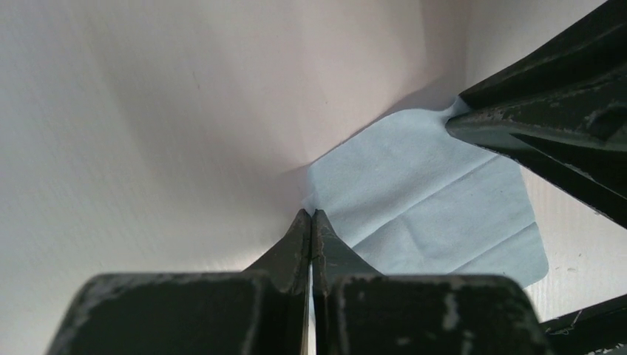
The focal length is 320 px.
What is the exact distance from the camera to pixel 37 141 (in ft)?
0.41

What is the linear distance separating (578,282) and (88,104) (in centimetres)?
28.0

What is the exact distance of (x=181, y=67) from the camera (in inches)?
4.92

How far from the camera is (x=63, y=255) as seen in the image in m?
0.14

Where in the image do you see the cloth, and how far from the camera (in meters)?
[428, 200], 0.161 meters

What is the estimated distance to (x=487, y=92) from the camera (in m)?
0.13

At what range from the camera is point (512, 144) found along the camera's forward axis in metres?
0.12

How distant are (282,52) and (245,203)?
0.07 meters

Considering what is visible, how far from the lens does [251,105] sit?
5.26 inches

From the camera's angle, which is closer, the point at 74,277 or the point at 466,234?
the point at 74,277

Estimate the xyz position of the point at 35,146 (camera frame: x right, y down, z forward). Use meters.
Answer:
(-0.111, -0.013, 0.125)

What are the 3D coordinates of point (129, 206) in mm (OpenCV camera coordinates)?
(-81, 11, 138)

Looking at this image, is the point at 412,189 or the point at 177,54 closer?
the point at 177,54

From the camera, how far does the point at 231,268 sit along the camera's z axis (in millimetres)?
155

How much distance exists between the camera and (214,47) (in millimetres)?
125

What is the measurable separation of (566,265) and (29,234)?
28.2cm

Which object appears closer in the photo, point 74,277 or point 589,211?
point 74,277

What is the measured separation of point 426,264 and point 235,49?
0.465ft
